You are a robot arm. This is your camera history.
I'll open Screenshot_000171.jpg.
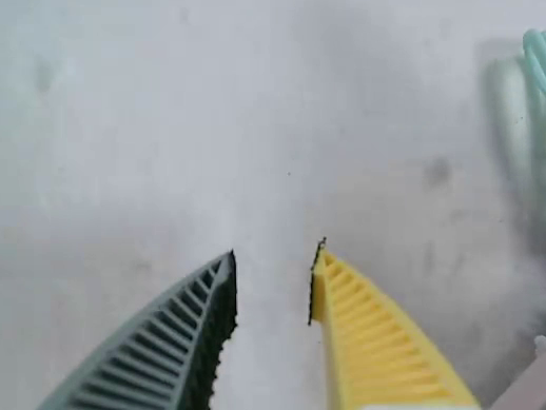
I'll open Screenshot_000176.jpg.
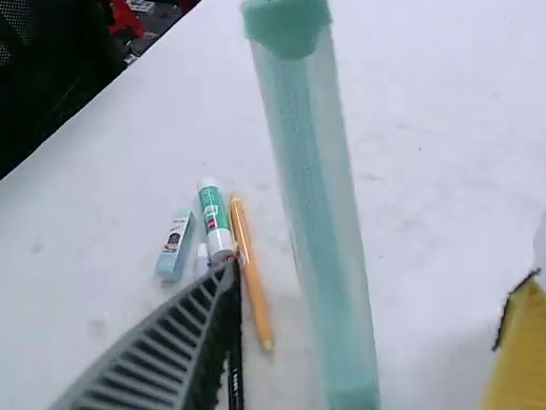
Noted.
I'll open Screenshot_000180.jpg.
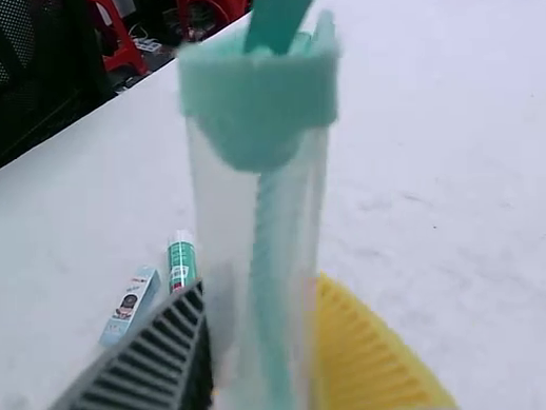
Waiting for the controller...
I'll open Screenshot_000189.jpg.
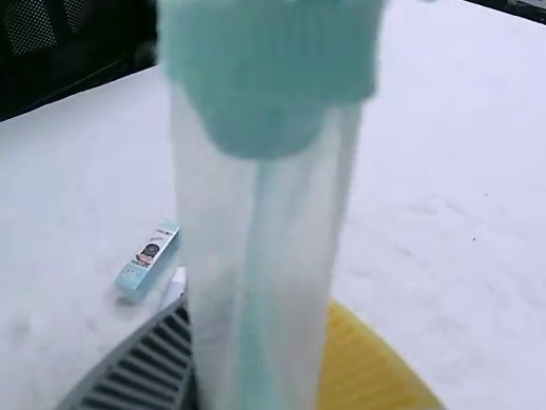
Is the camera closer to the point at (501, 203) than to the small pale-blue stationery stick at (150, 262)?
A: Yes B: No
B
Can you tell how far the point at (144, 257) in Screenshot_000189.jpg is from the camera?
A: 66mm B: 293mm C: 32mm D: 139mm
B
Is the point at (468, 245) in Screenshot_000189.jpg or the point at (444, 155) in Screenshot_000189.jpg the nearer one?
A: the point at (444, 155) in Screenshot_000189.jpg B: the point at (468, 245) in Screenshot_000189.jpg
B
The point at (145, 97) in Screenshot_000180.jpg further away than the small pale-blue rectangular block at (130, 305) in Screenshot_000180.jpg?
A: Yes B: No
A
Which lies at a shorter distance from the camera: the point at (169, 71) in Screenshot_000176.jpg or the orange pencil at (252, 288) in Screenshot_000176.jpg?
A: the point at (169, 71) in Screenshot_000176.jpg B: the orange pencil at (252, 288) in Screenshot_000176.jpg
B
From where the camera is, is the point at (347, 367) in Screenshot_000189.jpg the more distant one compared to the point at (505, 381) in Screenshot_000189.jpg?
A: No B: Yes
A
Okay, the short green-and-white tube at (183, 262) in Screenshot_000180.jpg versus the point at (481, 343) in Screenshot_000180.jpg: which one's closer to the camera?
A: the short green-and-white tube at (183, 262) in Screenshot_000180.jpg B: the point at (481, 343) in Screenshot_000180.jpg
B
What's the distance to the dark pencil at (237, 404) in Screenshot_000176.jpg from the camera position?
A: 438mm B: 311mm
B
